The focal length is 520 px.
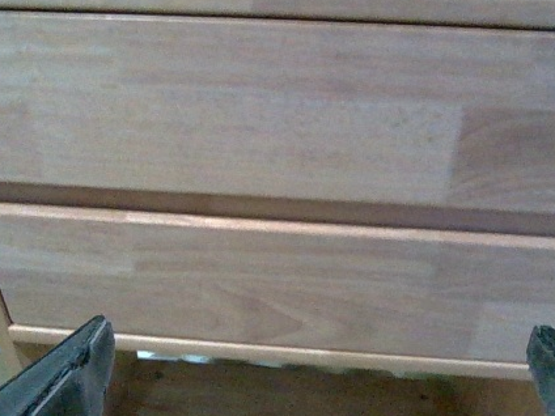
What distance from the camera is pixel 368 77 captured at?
14.12 inches

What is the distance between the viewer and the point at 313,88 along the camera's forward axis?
365 millimetres

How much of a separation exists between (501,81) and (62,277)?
39.7 centimetres

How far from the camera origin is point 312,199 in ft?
1.349

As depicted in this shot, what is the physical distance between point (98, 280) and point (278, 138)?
21.8 centimetres

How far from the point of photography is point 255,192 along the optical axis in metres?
0.411

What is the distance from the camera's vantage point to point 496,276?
430mm

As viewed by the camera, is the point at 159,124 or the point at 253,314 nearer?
the point at 159,124

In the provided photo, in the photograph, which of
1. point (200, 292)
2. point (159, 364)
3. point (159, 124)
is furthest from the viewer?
point (159, 364)

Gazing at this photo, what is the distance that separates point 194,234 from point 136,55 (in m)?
0.149

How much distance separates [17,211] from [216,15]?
24.2 cm

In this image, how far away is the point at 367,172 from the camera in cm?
39.3

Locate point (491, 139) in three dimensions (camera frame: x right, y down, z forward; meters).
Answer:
(0.151, -0.048, 0.372)

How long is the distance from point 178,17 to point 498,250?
11.77 inches

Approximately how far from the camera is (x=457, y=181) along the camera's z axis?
39.1cm

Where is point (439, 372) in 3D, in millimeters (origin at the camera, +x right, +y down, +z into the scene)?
(152, 155, 486)

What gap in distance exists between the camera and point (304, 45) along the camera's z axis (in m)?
0.354

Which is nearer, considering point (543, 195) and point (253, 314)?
point (543, 195)

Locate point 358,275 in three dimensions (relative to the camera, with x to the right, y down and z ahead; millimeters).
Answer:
(68, 57, 440)

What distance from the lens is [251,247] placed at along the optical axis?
439 millimetres

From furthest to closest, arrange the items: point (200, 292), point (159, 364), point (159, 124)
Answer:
1. point (159, 364)
2. point (200, 292)
3. point (159, 124)

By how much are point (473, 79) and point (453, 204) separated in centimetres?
9.6

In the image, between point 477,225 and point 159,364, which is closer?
point 477,225
